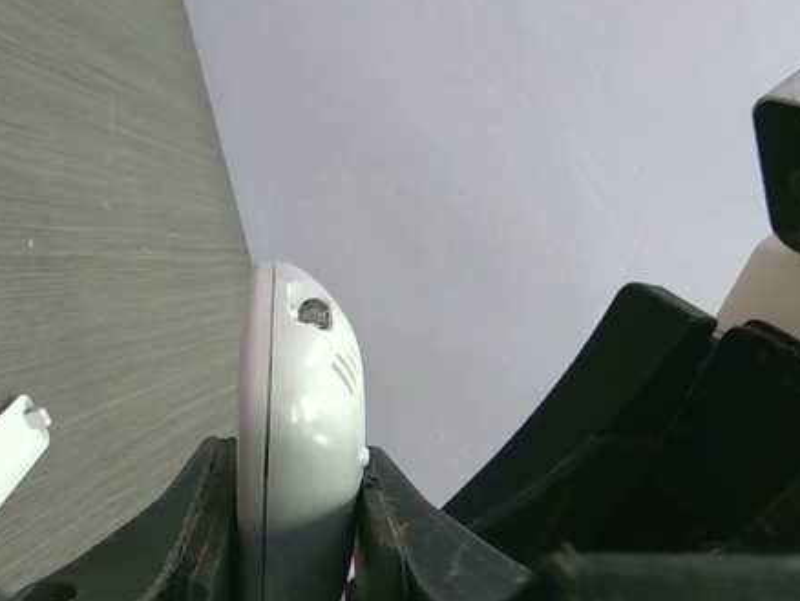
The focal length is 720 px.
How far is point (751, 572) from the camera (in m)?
0.034
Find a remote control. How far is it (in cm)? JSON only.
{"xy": [300, 390], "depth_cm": 10.0}
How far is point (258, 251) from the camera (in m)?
0.744
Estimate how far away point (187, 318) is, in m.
0.527
